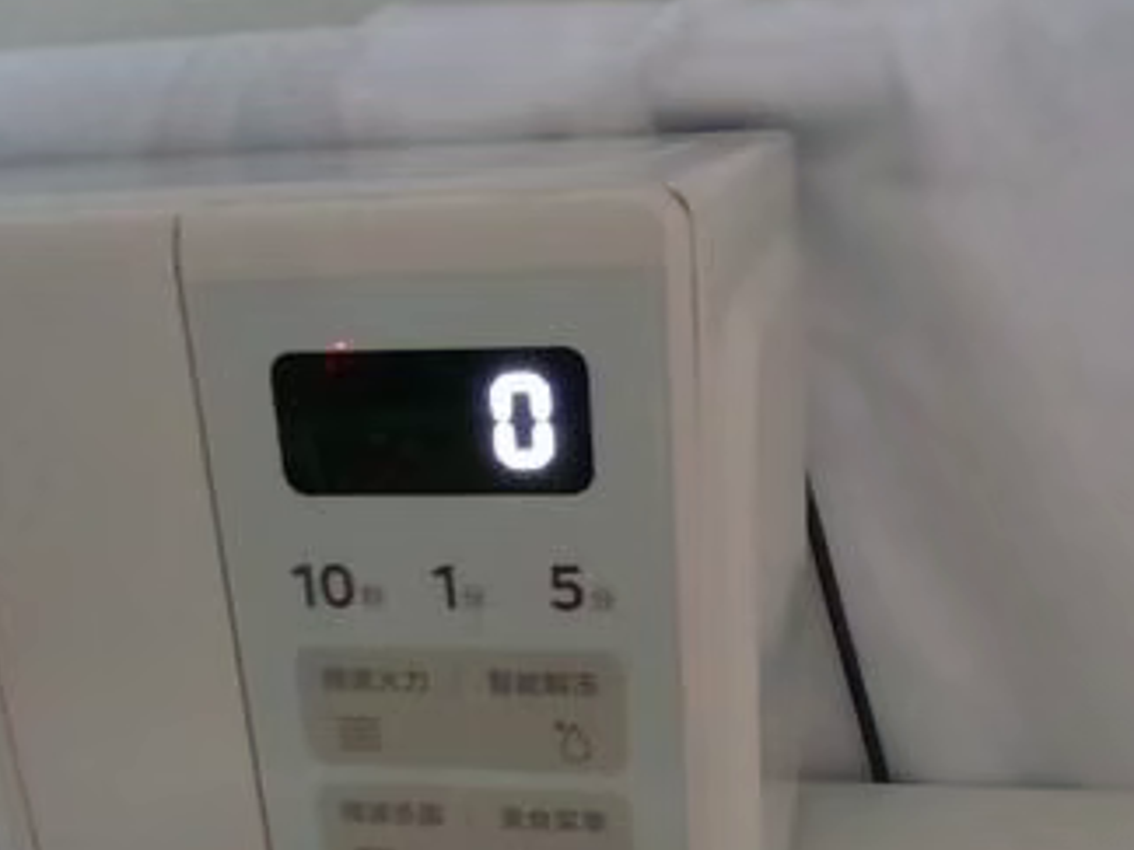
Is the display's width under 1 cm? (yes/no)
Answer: No
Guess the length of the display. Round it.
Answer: Approximately 5 cm.
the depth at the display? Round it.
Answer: 22 cm.
